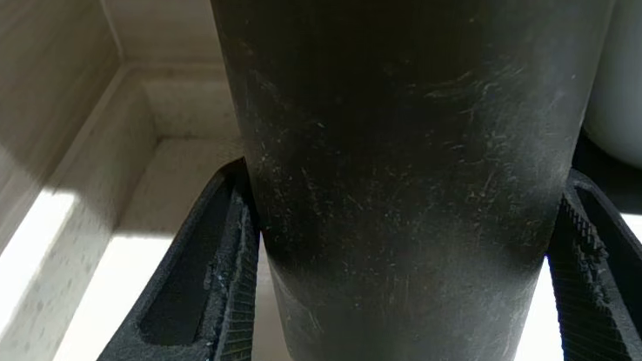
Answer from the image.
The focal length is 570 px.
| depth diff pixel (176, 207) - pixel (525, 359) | 14.2 cm |
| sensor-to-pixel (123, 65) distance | 34.9 cm |
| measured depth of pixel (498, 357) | 13.4 cm |
